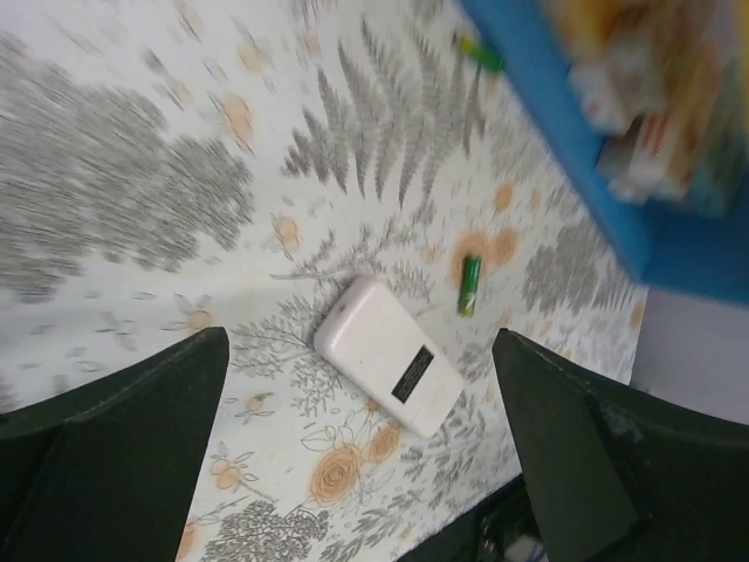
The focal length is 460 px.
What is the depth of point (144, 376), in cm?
9.9
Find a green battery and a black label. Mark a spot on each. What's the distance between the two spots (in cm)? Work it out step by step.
Green battery: pixel (472, 264), depth ≈ 32.3 cm
Black label: pixel (423, 360), depth ≈ 29.4 cm
Offset in the image plane ≈ 7.3 cm
Depth offset = 32.3 − 29.4 = 2.9 cm
Straight-line distance = √(offset in the image plane² + depth offset²) = √(7.3² + 2.9²) = 7.9 cm
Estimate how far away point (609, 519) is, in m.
0.08
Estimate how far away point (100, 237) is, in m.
0.18
